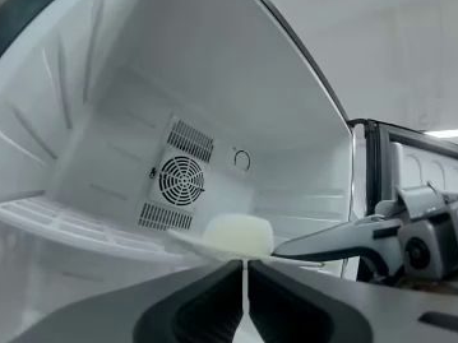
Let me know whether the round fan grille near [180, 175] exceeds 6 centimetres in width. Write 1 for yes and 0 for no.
1
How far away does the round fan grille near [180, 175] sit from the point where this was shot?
304 millimetres
